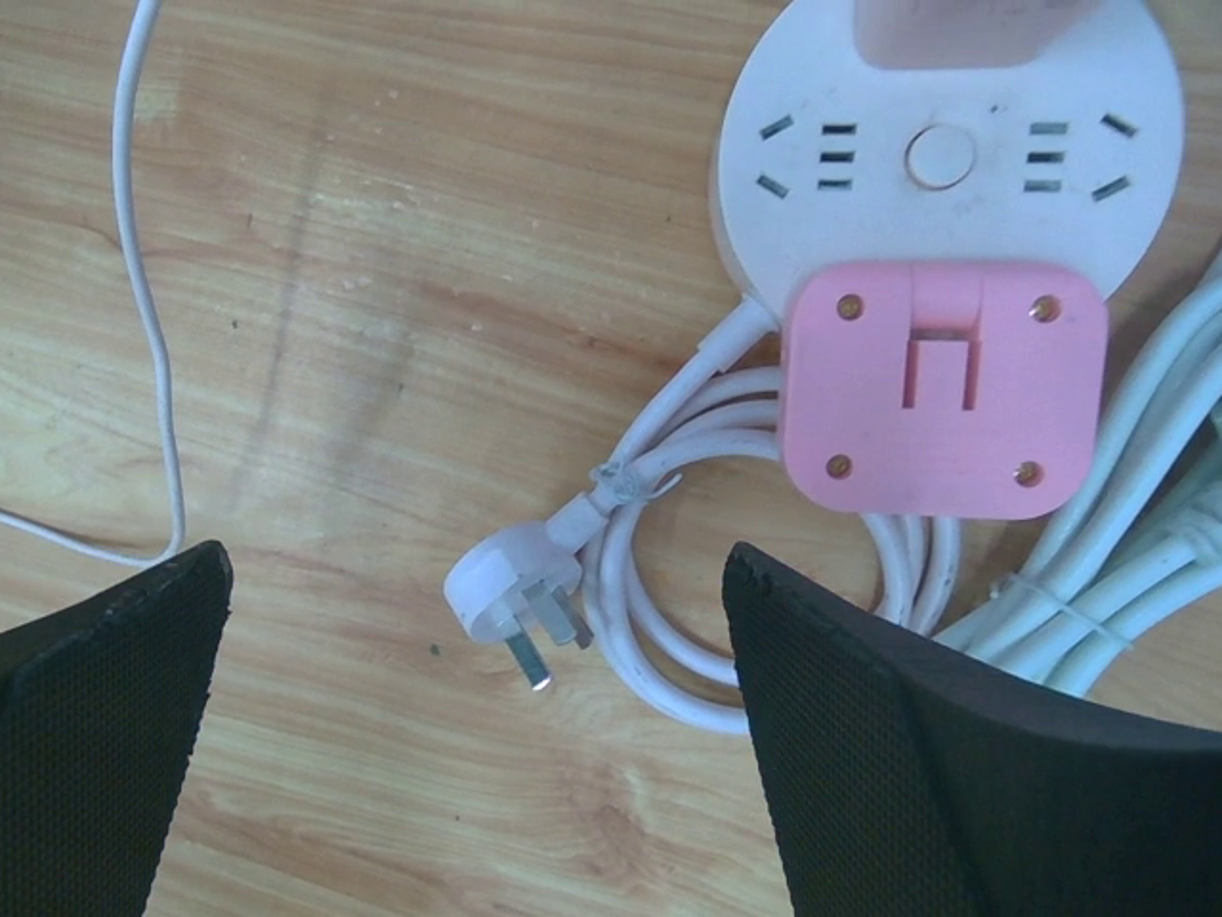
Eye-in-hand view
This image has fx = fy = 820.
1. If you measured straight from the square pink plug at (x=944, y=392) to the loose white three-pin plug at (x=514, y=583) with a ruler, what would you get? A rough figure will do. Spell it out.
one hundred ten millimetres
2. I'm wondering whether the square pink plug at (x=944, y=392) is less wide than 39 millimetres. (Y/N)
N
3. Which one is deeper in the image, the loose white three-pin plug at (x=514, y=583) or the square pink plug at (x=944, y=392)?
the loose white three-pin plug
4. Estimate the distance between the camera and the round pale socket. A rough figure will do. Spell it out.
one hundred eighty-eight millimetres
